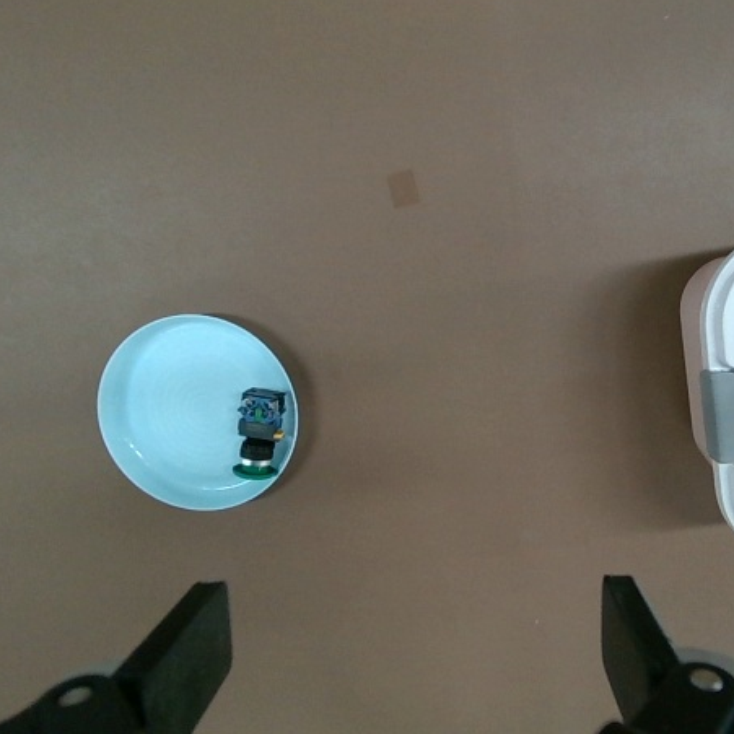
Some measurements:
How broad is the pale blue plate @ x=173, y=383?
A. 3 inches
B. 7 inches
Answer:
B.
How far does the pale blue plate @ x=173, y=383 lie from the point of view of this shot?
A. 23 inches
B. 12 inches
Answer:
A.
